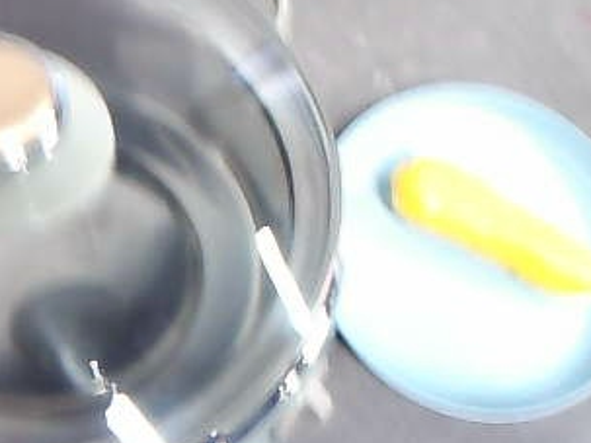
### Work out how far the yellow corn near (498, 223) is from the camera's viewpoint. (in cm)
48

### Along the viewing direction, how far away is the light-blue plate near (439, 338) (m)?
0.48

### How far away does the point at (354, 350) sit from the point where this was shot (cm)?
46

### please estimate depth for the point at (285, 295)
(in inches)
14

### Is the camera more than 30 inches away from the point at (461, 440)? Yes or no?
no

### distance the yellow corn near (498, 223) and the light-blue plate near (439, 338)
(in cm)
7

